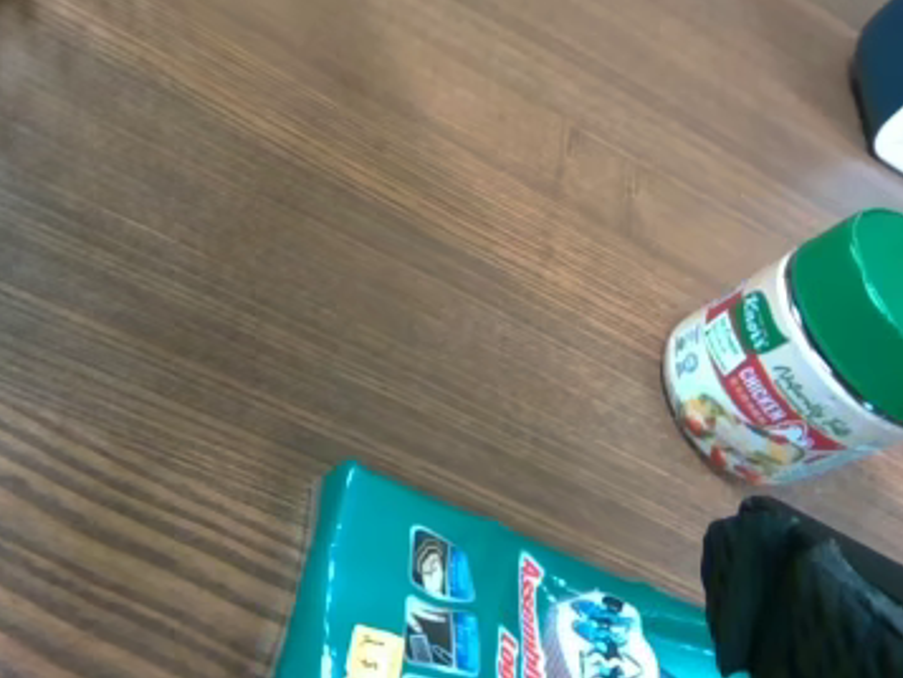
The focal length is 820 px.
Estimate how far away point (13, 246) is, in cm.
22.1
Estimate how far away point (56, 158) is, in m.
0.241
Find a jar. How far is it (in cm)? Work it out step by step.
Location: (856, 347)
Edge pixels: (791, 254), (876, 448)
Apparent span = sqrt((876 - 791)**2 + (448 - 254)**2) = 212 px
Actual span ~ 6.3 cm
Depth = focal length * actual span / apparent span = 820 * 6.3 / 212 = 24.4 cm
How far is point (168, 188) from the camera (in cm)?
25.2
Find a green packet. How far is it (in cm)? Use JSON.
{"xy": [441, 598], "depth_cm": 19.6}
